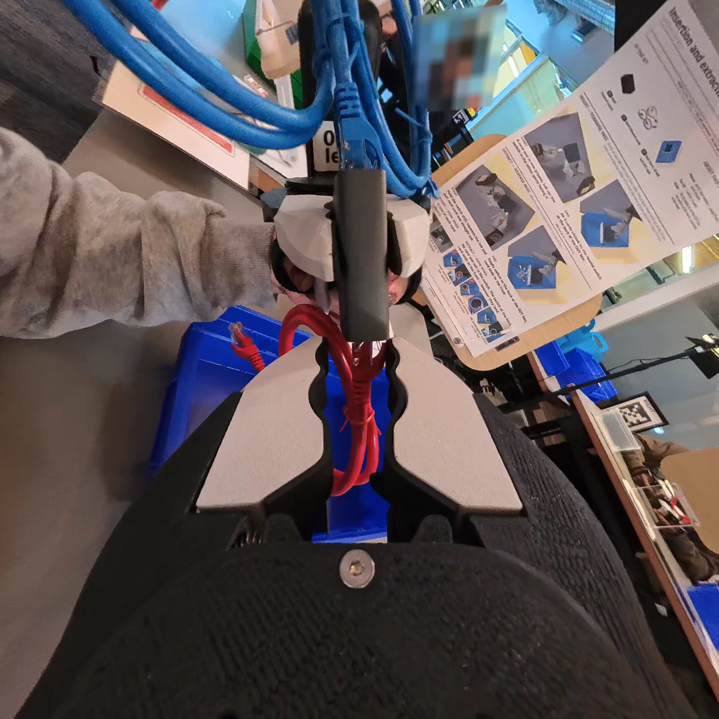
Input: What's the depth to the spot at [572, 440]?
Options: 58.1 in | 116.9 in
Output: 58.1 in
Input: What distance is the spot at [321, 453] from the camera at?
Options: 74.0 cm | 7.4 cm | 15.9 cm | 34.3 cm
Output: 7.4 cm
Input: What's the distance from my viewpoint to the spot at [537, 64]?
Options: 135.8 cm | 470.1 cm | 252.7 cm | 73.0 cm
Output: 470.1 cm
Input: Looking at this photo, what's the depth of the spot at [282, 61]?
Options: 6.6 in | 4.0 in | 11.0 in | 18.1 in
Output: 18.1 in
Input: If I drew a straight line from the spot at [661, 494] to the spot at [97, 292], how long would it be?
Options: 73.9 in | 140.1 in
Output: 73.9 in
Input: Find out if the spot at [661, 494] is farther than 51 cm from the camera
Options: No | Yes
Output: Yes
